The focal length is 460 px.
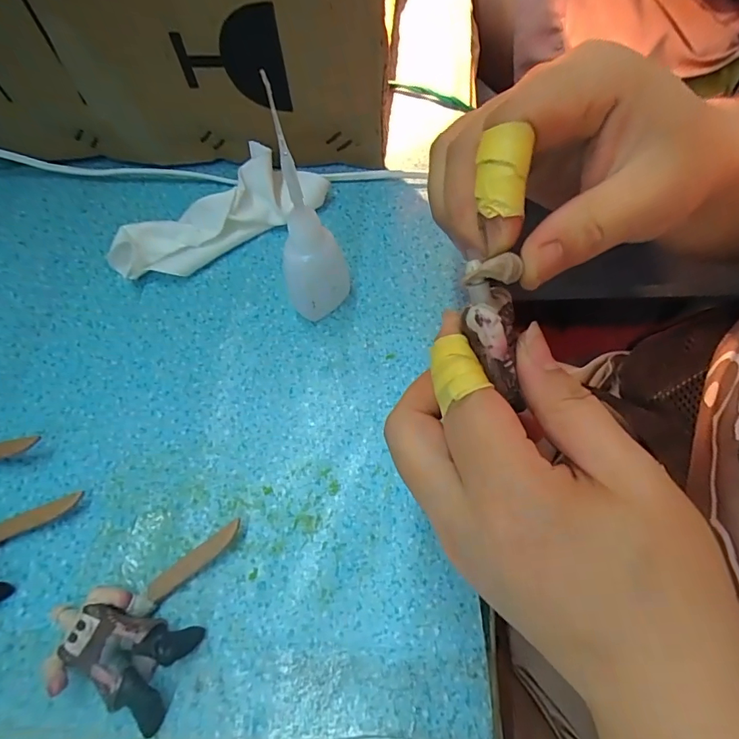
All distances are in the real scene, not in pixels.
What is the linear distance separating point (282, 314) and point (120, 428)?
10.1cm

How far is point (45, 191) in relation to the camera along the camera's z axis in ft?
1.02

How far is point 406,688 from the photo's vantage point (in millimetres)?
175

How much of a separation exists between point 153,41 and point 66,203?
12.7 cm

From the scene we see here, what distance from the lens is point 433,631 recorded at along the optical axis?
0.18 m

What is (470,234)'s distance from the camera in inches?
6.31

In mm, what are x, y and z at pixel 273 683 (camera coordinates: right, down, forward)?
(-37, 121, 177)

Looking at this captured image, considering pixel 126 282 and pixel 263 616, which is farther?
pixel 126 282

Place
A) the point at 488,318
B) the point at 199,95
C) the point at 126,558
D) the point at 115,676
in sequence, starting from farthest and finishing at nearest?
the point at 199,95, the point at 126,558, the point at 115,676, the point at 488,318

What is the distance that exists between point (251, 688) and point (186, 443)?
0.356ft

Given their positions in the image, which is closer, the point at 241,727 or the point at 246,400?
the point at 241,727

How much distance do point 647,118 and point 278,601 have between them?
0.22 meters

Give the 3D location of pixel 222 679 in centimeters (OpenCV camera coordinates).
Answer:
(-5.7, 12.1, 17.9)

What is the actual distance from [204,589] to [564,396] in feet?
0.54

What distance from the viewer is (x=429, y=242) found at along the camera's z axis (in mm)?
277

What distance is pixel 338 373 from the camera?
0.785 feet

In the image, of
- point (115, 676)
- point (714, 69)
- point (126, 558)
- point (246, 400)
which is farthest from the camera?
point (714, 69)

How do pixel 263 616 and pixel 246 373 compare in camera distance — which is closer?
pixel 263 616

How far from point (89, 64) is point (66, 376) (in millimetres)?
172

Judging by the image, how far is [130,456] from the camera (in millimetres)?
224

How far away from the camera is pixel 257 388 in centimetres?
23.8

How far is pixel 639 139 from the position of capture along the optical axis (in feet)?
0.50

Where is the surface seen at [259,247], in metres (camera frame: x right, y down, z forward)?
(-0.067, -0.074, 0.279)
